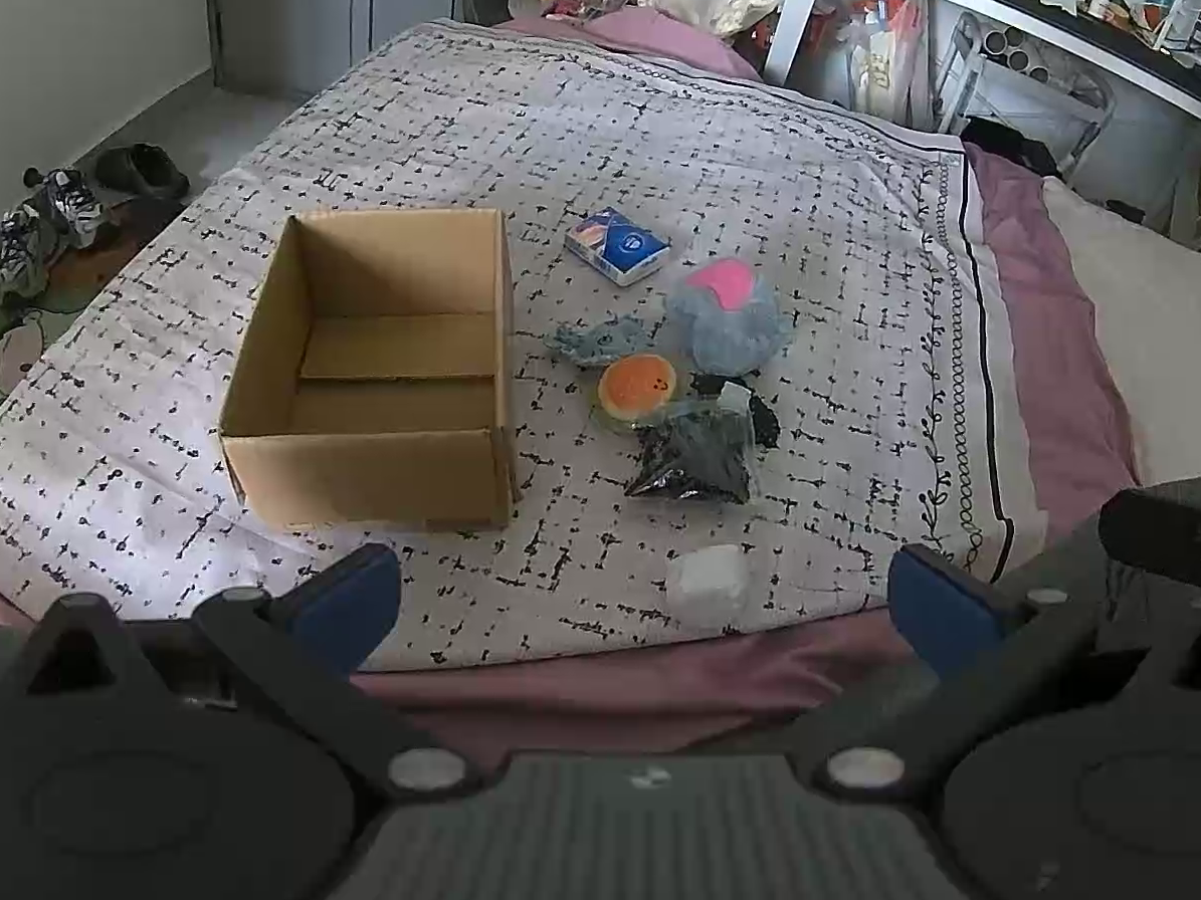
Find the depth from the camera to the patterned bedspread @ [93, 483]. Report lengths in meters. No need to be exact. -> It's about 0.39 meters away.
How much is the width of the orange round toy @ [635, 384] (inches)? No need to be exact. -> 2 inches
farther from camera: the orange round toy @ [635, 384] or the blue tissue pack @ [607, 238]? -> I think the blue tissue pack.
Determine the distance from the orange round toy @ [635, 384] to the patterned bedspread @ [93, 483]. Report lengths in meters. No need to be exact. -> approx 0.38 meters
